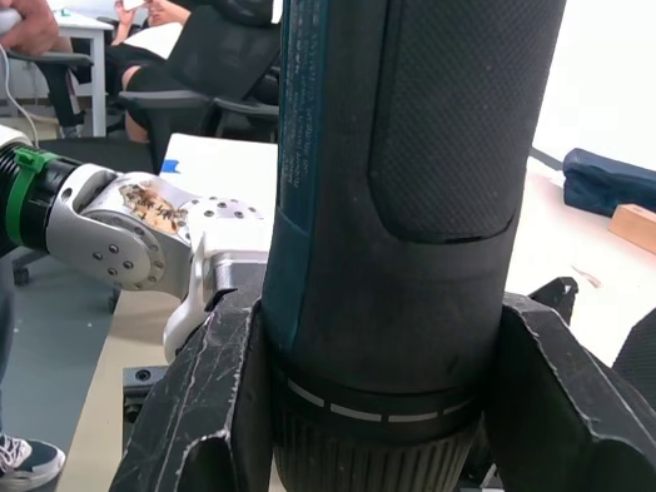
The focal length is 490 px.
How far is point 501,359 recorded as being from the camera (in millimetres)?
78

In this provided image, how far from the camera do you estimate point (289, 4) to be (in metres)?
0.065

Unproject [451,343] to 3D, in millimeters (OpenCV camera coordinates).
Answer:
(18, 14, 69)

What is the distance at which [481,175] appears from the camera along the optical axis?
0.204ft

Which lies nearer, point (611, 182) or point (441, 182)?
point (441, 182)

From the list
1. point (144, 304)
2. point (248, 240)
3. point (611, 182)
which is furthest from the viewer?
point (611, 182)

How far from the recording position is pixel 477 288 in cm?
6.8

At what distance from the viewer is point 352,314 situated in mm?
67

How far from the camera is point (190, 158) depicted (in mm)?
587

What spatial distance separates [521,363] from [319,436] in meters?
0.032

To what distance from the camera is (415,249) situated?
0.063 metres

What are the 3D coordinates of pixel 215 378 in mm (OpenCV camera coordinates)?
(-14, 17, 64)

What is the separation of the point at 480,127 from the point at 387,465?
52 millimetres

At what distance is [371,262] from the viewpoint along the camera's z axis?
64 millimetres

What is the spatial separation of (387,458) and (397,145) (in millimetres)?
48

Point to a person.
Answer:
[28,6]

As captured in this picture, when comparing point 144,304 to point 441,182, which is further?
point 144,304
